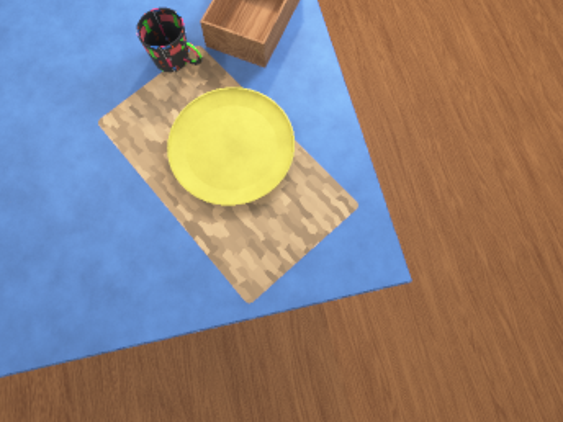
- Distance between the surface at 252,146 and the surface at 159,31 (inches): 12.5in
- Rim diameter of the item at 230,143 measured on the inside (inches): 9.5in
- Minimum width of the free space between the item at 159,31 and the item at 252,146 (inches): 2.4in
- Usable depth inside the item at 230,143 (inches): 0.6in
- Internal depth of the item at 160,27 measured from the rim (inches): 3.9in
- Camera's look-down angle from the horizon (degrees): 75°
